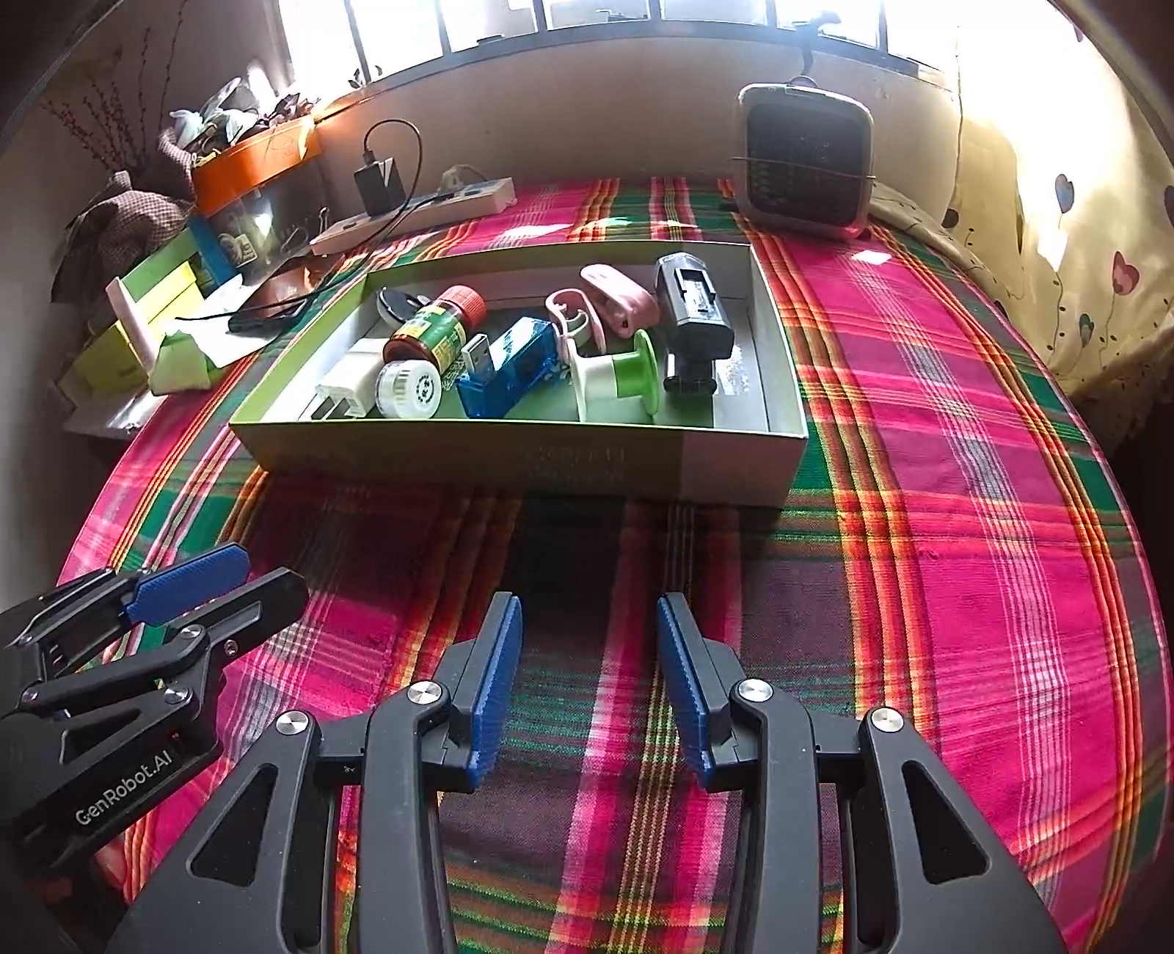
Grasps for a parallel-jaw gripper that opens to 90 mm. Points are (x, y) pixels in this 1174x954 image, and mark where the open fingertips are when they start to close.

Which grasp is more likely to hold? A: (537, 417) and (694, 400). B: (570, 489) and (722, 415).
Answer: A

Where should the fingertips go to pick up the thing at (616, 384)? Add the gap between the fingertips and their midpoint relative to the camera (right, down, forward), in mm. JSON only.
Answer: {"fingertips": [[550, 414], [679, 395]], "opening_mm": 52, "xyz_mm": [12, -35, 175]}

